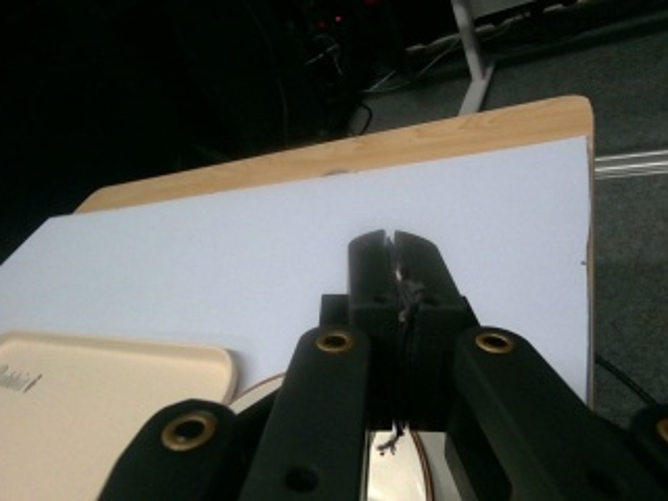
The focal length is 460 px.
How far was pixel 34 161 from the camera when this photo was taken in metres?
1.20

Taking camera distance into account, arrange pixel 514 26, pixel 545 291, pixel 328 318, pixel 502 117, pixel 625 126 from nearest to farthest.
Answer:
1. pixel 328 318
2. pixel 545 291
3. pixel 502 117
4. pixel 625 126
5. pixel 514 26

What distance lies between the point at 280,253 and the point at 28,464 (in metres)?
0.25

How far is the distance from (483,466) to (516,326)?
198 millimetres

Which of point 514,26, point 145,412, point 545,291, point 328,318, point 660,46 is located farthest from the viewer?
point 514,26

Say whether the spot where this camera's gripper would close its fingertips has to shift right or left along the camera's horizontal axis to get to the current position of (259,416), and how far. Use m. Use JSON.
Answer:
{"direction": "left", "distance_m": 0.022}

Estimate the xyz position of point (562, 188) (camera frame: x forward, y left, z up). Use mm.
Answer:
(309, -158, 43)

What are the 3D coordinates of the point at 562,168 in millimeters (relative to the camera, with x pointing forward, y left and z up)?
(323, -165, 60)

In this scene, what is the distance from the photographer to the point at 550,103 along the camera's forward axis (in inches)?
16.44

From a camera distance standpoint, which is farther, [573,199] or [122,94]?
[122,94]

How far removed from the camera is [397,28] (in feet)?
6.08

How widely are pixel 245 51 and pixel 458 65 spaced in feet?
2.95

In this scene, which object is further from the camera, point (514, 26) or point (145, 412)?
point (514, 26)

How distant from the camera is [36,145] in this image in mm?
1211

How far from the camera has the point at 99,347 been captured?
16.34 inches

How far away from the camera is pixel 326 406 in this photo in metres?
0.06

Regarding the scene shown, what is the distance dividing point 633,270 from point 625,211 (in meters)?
0.18

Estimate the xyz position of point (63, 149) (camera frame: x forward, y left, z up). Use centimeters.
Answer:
(127.5, 75.4, 28.3)

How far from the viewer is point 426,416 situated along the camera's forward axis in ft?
0.28

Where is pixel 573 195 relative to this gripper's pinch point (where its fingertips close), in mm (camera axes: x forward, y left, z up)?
(188, -150, 44)

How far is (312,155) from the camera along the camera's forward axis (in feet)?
1.81

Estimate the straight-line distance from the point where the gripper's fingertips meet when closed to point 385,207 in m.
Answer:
0.28

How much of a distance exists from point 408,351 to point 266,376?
244 mm

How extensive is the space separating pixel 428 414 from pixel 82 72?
154.7 cm

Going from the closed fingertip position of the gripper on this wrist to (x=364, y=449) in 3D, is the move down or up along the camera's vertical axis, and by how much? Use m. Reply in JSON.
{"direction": "down", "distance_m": 0.018}

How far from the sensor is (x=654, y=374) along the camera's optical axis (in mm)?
777

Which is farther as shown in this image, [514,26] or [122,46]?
[514,26]
